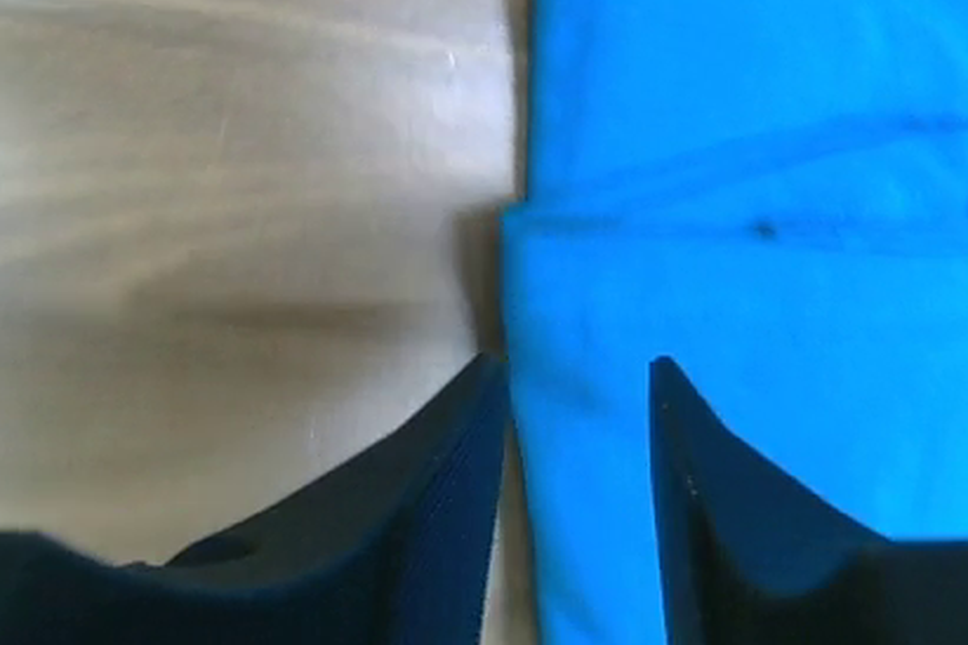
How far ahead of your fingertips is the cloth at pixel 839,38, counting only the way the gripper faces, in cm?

8.8 cm

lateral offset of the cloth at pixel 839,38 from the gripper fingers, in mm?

Right 58 mm

